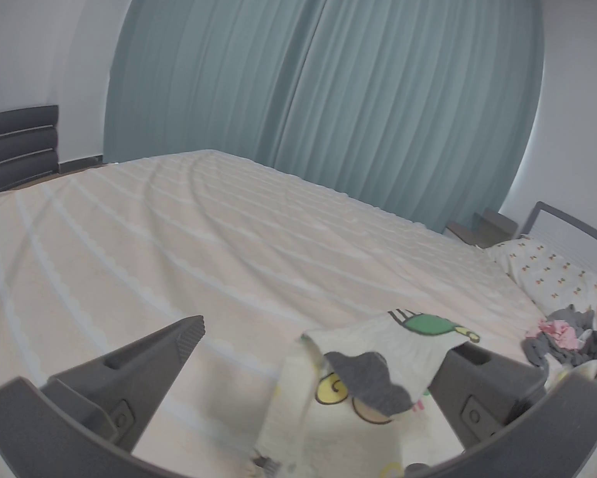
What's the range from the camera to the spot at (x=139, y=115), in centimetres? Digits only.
111

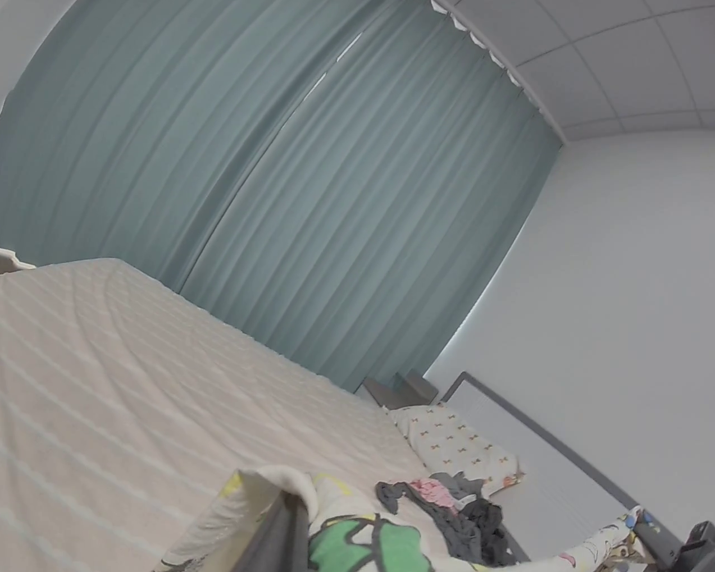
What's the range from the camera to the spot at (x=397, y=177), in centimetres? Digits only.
173

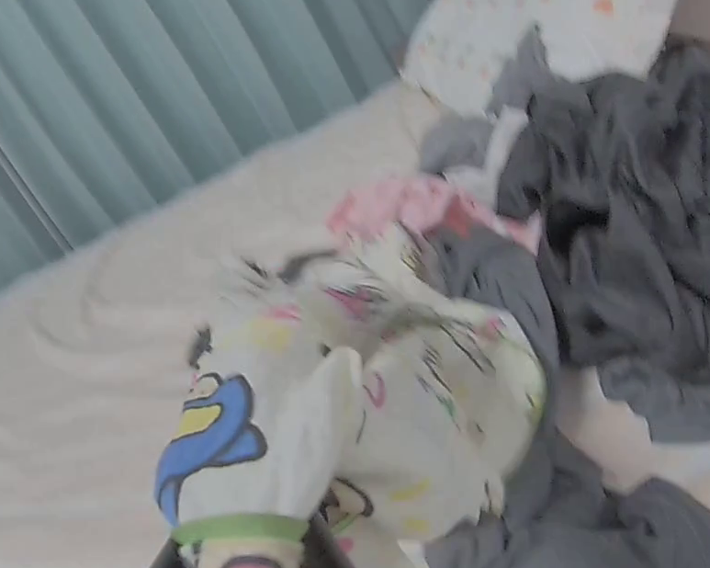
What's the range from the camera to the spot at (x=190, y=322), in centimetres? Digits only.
60

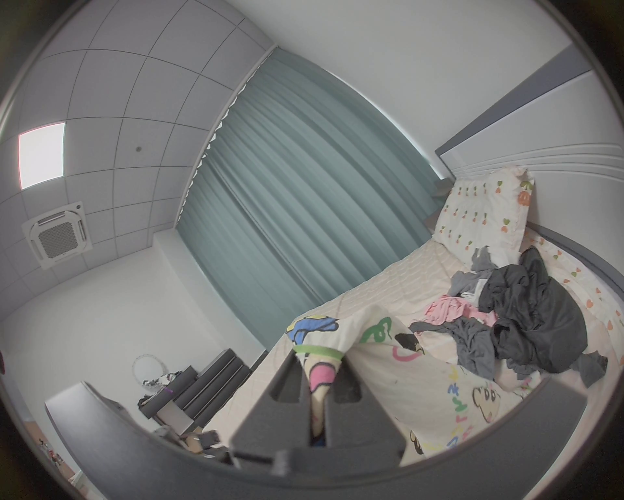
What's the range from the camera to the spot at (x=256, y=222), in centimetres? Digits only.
191

